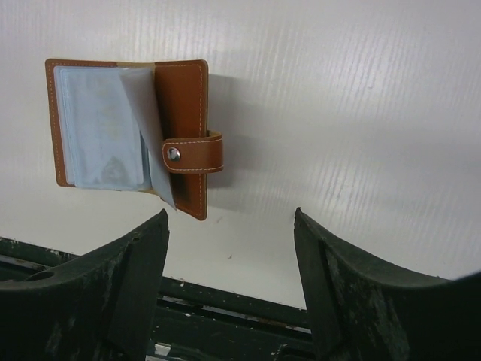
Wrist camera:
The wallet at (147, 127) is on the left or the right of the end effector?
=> left
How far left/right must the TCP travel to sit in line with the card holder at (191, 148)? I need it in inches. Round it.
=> 1 in to the left
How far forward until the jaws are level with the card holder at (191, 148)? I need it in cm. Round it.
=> 5 cm
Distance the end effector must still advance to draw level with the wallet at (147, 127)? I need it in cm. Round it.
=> 6 cm
